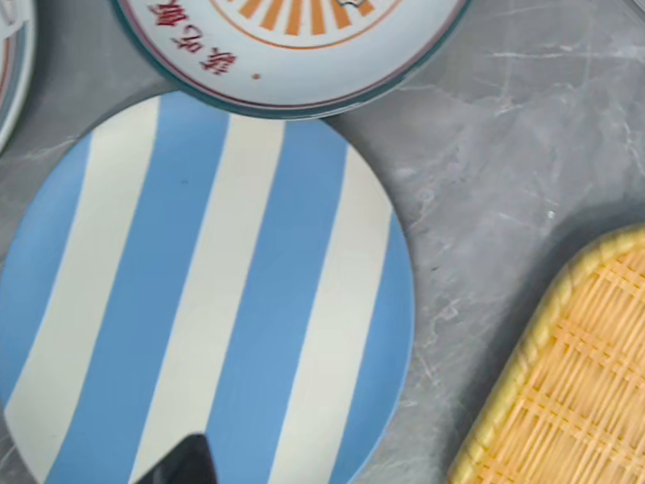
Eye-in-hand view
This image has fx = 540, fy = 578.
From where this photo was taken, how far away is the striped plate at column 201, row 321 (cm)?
Close to 29.2 centimeters.
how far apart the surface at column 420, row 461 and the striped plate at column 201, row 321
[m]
About 0.122 meters.
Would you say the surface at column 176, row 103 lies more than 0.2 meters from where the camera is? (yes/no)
yes
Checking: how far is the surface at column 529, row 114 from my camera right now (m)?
Its depth is about 0.249 meters.
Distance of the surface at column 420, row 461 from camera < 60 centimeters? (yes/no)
yes
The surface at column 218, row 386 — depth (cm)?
Around 29.0 centimeters.
